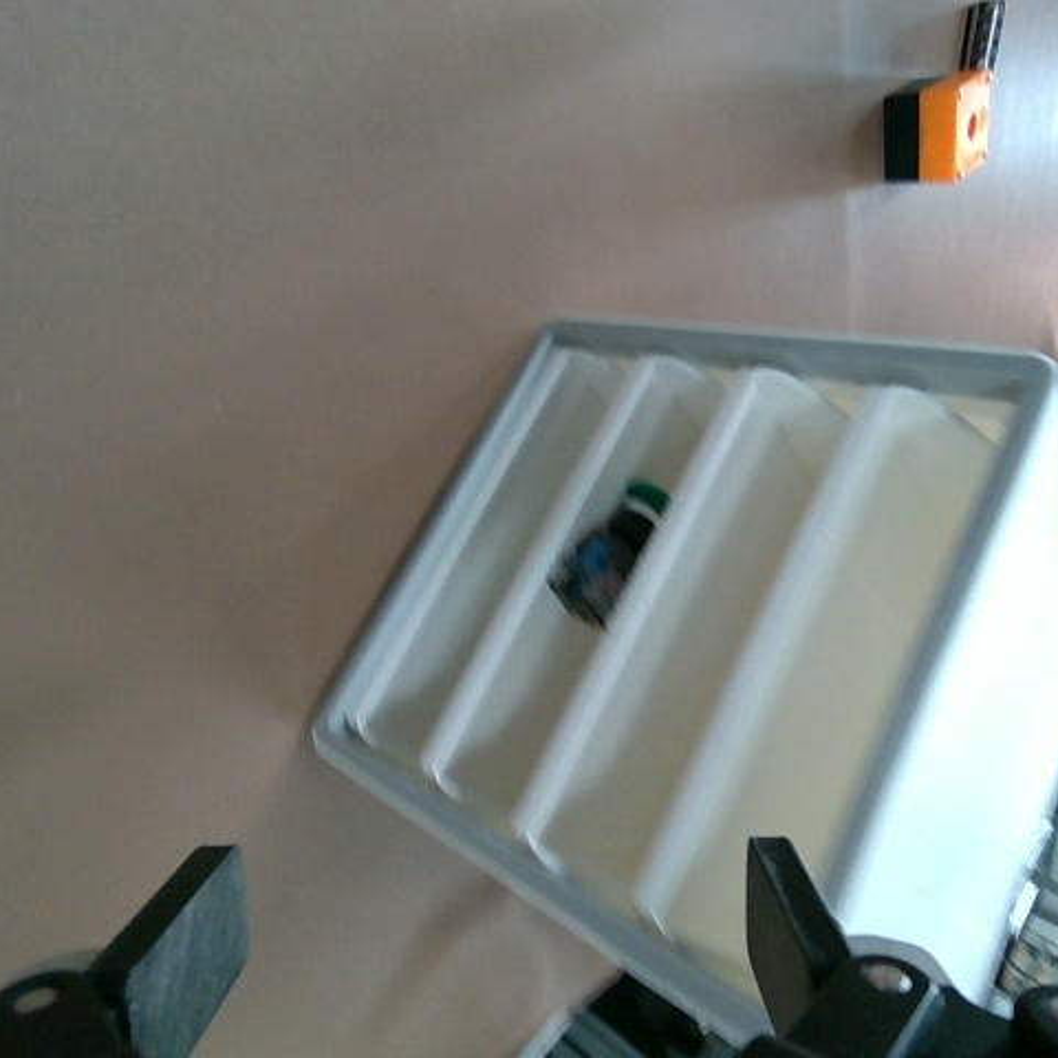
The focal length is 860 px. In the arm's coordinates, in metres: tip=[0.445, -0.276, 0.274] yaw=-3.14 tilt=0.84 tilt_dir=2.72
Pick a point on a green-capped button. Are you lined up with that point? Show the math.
Green-capped button: at (613, 554)
Going straight down, the gripper lands at: (37, 513)
Gap right in the image ≈ 0.231 m
Gap up in the image ≈ -0.061 m
Image right, in the arm's axes = (cos(yaw), sin(yaw)) = (cos(-3.14), sin(-3.14)) = (-1.000, -0.002)
Image up, in the arm's axes = (-sin(yaw), cos(yaw)) = (0.002, -1.000)
Move = gap right × image right + gap up × image up = 0.231 × (-1.000, -0.002) + (-0.061) × (0.002, -1.000) = (-0.231, 0.061) m
Goal = tip + move = (0.445, -0.276) + (-0.231, 0.061) = (0.214, -0.215) m
Distance to move = √((-0.231)² + 0.061²) = 0.239 m
Lined up (within 0.02 m)? 0.239 ≥ 0.02, so no
